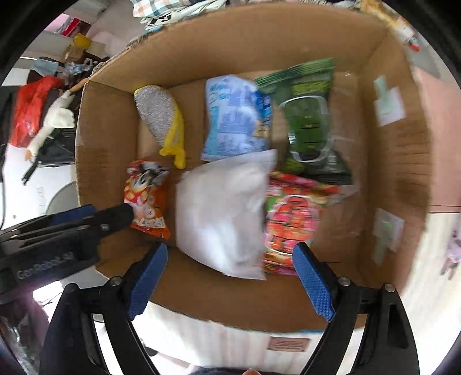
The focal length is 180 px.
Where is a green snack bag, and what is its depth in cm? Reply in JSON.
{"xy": [308, 115], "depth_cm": 13.4}
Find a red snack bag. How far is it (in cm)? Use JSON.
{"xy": [290, 219], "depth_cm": 14.5}
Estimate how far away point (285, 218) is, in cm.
14.5
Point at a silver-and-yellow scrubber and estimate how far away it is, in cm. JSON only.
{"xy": [161, 117], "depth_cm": 18.1}
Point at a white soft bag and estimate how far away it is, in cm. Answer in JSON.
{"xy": [224, 213], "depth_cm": 14.5}
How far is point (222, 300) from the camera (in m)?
0.14
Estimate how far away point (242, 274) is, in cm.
15.0
